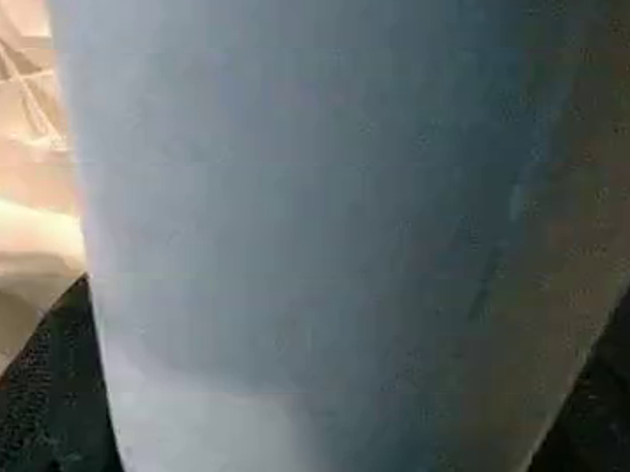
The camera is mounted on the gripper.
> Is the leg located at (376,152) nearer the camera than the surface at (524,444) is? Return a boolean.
True
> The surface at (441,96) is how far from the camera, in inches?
About 1.7 inches
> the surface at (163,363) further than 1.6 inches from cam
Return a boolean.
True
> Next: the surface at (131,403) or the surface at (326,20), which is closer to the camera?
The surface at (326,20)
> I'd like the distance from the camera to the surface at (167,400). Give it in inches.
About 2.4 inches
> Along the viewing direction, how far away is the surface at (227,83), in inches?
About 1.8 inches
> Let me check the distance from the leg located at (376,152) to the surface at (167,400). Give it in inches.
About 1.2 inches
